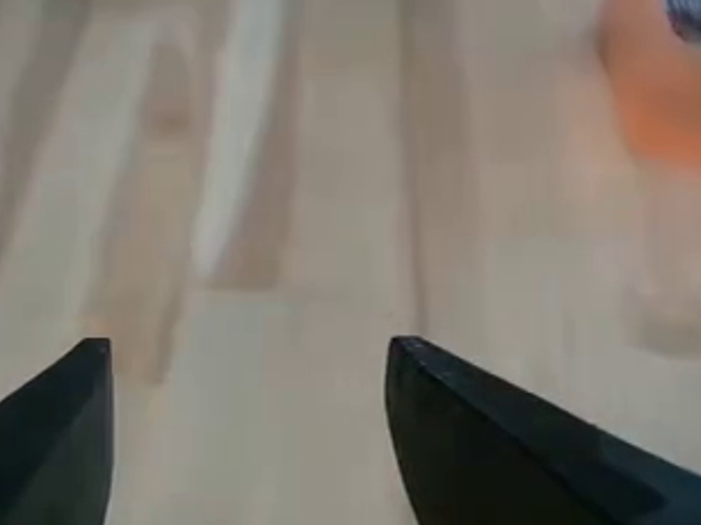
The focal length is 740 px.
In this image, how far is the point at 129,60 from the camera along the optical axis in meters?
0.404

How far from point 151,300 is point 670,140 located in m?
0.241

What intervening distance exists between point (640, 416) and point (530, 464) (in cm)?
23.6

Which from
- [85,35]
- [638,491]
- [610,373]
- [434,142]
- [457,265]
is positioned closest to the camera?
[638,491]

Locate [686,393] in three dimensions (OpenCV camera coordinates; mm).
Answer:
(120, 48, 303)

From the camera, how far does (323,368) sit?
296mm

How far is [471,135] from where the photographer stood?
379 mm

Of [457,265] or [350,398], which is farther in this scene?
[457,265]

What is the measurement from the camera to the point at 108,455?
0.301ft

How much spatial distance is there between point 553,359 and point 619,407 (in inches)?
1.09

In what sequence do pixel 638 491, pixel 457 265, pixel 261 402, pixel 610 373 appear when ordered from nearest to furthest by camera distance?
pixel 638 491, pixel 261 402, pixel 610 373, pixel 457 265

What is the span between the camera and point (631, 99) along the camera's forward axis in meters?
0.375

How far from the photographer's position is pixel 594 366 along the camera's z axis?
0.307 m

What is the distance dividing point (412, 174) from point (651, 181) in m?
0.106

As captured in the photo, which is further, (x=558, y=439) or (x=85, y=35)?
(x=85, y=35)

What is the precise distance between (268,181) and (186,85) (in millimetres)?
84

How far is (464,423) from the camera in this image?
9.1 cm

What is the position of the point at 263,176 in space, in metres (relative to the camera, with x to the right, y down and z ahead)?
(-0.042, -0.041, 0.356)

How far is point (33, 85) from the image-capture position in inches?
15.21

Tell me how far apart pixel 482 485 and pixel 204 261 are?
0.820 feet

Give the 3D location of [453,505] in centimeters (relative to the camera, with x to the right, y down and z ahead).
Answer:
(1.2, 2.9, 9.4)

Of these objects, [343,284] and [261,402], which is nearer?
[261,402]

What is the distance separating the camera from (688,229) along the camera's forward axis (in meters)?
0.352
